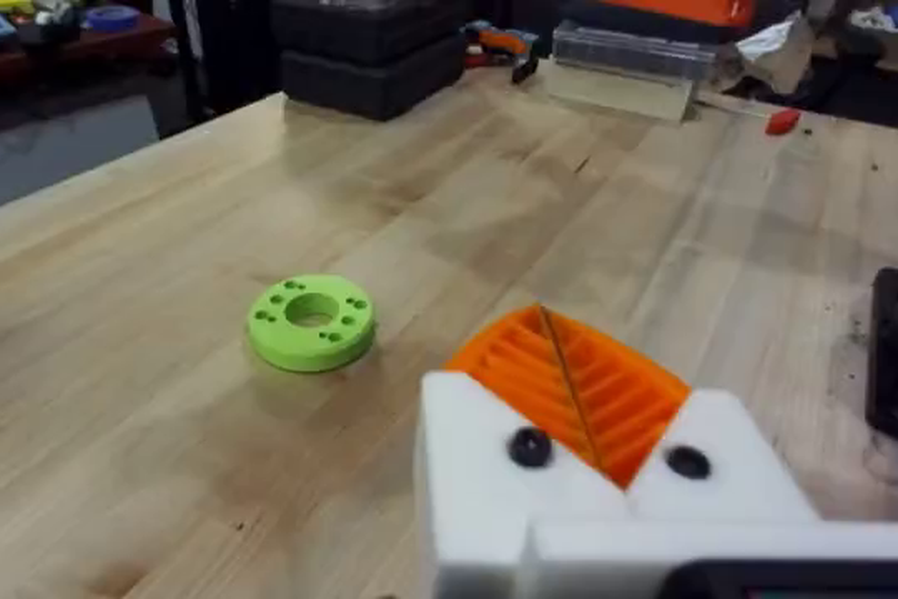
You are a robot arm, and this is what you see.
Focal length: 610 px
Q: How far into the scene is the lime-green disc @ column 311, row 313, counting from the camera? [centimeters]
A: 44.6 centimeters.
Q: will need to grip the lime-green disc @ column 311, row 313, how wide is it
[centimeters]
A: 8.5 centimeters.
